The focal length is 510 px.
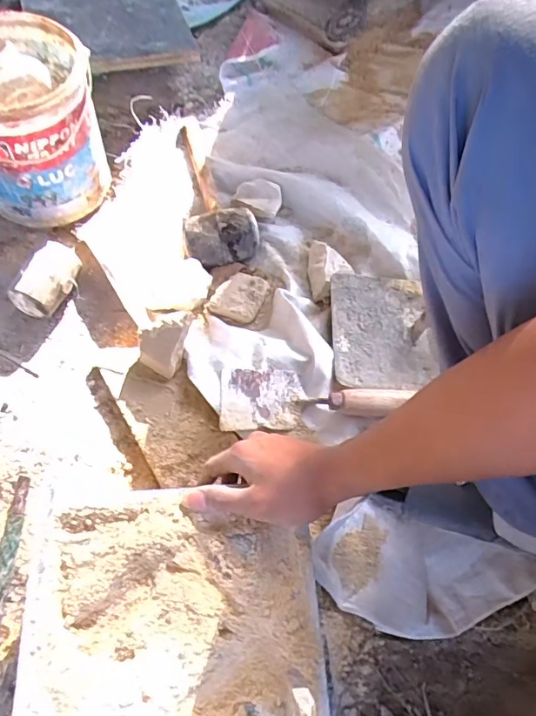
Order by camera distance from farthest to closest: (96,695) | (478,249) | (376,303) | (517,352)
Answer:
(376,303)
(96,695)
(478,249)
(517,352)

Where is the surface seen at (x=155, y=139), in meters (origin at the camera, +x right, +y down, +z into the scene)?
(-0.164, -0.318, 0.741)

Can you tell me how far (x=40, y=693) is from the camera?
14.51 inches

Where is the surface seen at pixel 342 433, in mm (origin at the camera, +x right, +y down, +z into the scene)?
(89, 90, 605)

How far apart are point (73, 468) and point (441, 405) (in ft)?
1.385

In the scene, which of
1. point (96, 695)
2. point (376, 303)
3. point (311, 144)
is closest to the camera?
point (96, 695)

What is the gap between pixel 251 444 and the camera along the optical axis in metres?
0.447

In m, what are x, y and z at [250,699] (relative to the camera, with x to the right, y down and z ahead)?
(-0.013, 0.255, 0.381)

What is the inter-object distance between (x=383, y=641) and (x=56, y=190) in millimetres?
658

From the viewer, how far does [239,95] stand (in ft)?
2.715

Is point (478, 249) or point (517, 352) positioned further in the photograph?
point (478, 249)

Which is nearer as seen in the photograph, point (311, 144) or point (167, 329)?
point (167, 329)

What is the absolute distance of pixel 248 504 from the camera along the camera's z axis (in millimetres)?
414

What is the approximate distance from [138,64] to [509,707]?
3.082 feet

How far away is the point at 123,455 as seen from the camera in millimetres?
587

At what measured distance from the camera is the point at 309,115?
80.9 cm

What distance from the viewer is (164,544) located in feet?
1.360

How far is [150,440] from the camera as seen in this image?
0.572m

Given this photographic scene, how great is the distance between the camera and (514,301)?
323 millimetres

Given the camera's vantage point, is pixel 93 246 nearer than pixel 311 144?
Yes

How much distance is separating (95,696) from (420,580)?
328 millimetres

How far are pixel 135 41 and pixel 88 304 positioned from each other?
1.404 ft

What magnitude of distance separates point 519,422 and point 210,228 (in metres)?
0.481
